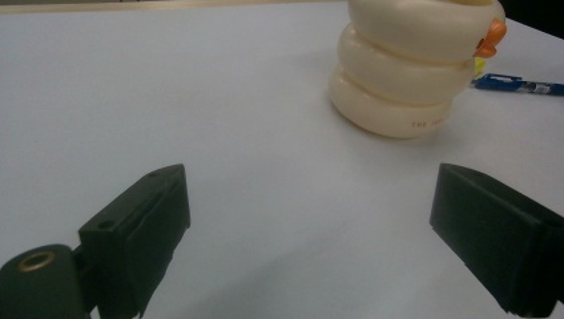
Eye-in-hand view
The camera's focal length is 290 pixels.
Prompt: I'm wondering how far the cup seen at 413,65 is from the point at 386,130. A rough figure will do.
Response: 2 inches.

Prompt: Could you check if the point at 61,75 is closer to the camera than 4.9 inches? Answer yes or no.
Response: No.

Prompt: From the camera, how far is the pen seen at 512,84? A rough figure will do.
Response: 12 inches.

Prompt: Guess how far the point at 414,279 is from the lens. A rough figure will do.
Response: 6 inches.

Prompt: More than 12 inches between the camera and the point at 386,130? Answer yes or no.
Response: No.

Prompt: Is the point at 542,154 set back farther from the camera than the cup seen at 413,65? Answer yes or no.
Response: Yes.

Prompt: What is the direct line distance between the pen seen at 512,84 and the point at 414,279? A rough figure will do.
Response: 11 inches.

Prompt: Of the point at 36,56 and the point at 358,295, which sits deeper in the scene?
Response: The point at 36,56.

